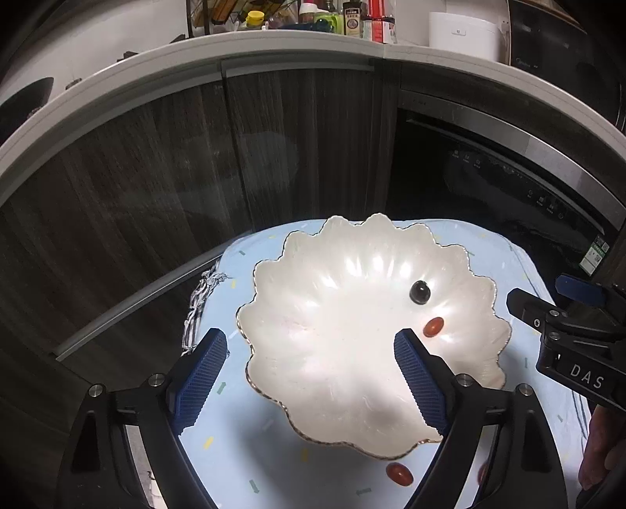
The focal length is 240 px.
**Who is nearer to the camera, point 136,200 or point 325,94? Answer in a sentence.**
Of point 325,94 and point 136,200, the one nearer the lens is point 136,200.

**Camera-to-point 413,157 range? Round it. Answer in a sentence.**
The camera is separated from point 413,157 by 52 cm.

**In terms of distance to the camera, which is greater: point 276,390 or point 325,339? Answer in a sentence.**
Of the pair point 276,390 and point 325,339, the one farther out is point 325,339.

**camera to point 488,256 distance pls
Round it. Answer in a sentence.**
From the viewpoint of this photo, point 488,256 is 34 cm away.

**Where along the depth axis is point 240,64, counting from the camera? Round it. Answer in a sentence.**
The camera is separated from point 240,64 by 27 cm.

**I need the actual distance from point 276,390 to point 240,64, not the on-screen one. Round it. Answer in a sentence.**
The segment joining point 276,390 and point 240,64 has a length of 44 cm.

